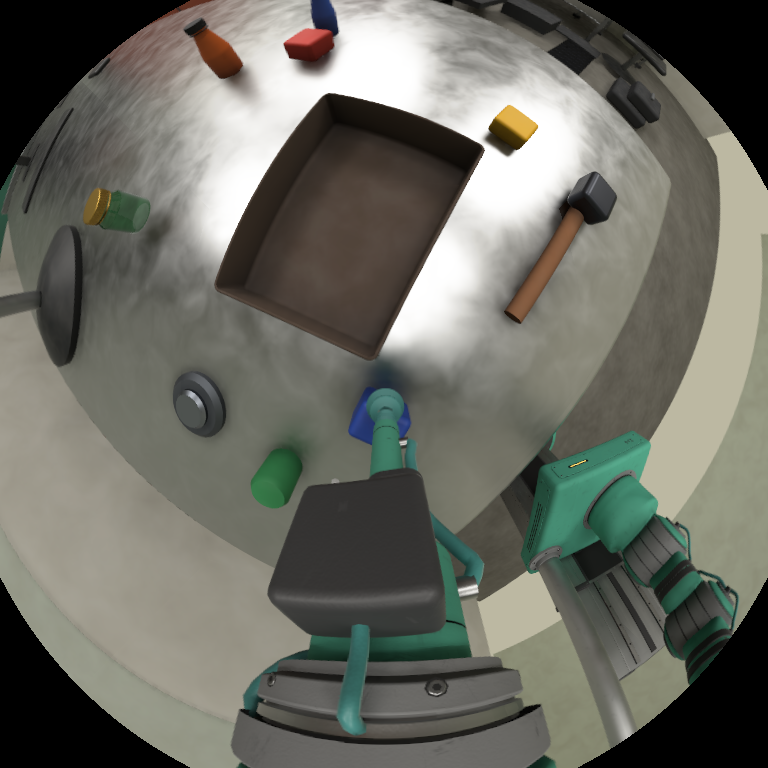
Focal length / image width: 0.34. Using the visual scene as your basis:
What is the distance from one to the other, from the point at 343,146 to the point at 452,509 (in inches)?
18.29

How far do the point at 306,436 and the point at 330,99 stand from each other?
14.45 inches

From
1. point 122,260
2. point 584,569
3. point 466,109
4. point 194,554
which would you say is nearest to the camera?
point 466,109

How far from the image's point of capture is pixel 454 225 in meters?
0.220

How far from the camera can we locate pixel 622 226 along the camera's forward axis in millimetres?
201

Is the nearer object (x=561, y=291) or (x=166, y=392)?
(x=561, y=291)

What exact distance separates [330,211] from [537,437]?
35.6 centimetres

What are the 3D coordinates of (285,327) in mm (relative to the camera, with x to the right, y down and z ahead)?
(-102, -59, 252)

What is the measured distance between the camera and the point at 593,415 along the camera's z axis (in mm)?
1265

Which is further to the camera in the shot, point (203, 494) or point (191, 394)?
point (203, 494)

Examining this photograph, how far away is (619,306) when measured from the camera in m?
0.236

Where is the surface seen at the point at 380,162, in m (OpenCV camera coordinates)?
(-0.004, -0.223, 0.194)

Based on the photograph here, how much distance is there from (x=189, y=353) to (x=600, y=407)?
1916 mm

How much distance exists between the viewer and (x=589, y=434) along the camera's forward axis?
1.305m

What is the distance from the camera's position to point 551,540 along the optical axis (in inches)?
16.12

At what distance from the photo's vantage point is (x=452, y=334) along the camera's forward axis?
254mm

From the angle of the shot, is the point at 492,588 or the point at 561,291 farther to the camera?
the point at 492,588

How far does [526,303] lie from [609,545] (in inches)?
20.33

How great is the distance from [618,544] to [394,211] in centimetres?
66.8

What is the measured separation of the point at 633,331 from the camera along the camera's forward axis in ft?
3.597

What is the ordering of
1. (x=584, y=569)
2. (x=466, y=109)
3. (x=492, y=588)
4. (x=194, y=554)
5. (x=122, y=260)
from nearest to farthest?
(x=466, y=109), (x=122, y=260), (x=584, y=569), (x=194, y=554), (x=492, y=588)

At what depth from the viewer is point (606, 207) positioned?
0.157 m

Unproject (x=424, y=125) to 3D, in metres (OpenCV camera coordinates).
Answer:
(0.036, -0.229, 0.145)
